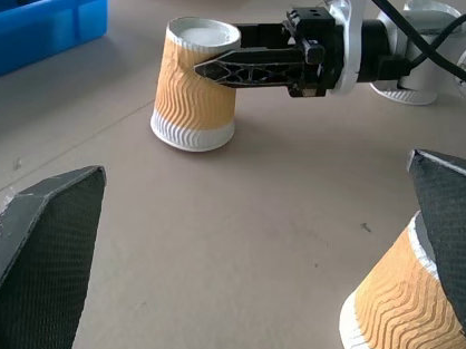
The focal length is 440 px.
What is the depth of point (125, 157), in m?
0.344
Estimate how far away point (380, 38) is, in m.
0.309
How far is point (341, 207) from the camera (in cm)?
32.4
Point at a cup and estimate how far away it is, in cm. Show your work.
Position in the image: (193, 113)
Edges: (190, 151), (200, 18)
Size in the image = sqrt((200 - 190)^2 + (151 - 18)^2) = 133 px
Actual size ≈ 9.9 cm
Depth = focal length * actual size / size in the image = 440 * 9.9 / 133 = 32.8 cm
